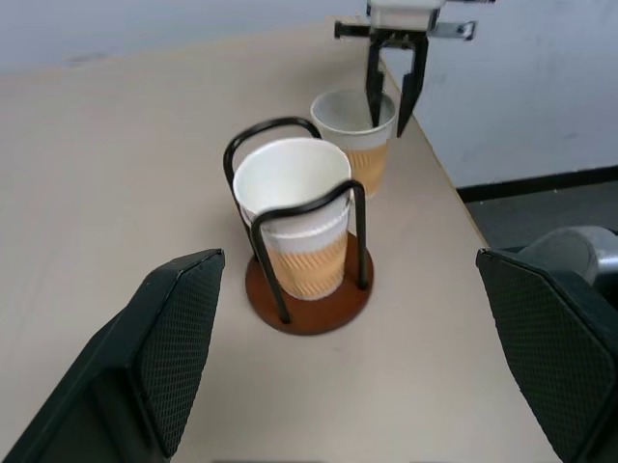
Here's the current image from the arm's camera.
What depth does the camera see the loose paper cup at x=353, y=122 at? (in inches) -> about 13.9 inches
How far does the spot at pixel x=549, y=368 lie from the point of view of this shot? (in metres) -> about 0.072 metres
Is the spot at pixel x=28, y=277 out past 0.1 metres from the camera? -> yep
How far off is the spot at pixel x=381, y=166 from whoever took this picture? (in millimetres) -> about 348 millimetres
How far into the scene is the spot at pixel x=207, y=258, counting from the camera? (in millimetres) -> about 94 millimetres
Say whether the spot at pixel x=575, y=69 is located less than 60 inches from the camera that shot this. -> yep
